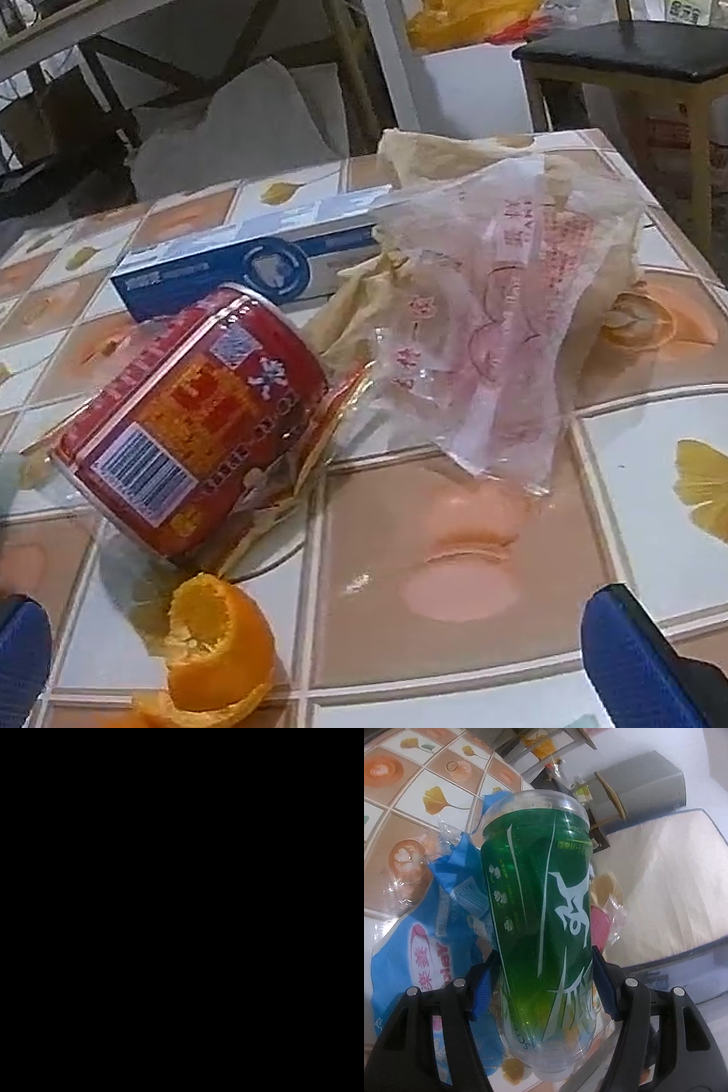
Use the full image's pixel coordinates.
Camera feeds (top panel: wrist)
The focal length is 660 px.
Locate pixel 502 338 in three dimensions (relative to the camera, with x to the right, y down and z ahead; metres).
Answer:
(0.049, -0.010, 0.234)

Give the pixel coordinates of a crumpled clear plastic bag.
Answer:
(488, 309)

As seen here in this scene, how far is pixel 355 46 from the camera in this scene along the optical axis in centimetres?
155.7

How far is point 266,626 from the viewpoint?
18.1 centimetres

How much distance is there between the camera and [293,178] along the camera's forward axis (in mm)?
565

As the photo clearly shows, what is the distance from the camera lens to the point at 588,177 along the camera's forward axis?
0.764ft

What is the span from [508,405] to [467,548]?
5.3 centimetres

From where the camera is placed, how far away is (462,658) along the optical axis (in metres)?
0.18

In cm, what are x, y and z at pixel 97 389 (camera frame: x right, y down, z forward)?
(-15.5, 1.3, 36.4)

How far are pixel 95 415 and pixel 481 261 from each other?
14.5 centimetres

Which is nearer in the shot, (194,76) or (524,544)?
(524,544)

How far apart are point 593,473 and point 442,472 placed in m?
0.06

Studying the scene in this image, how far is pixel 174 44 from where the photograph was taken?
1.77m

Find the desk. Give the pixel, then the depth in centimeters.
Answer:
(532, 567), 19.7 centimeters

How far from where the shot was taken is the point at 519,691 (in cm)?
16.4

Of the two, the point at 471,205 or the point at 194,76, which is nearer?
the point at 471,205

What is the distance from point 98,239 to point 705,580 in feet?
1.96

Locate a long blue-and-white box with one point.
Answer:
[243, 262]

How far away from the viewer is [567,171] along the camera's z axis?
0.749ft

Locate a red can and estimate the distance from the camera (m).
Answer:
[202, 421], 0.206 m
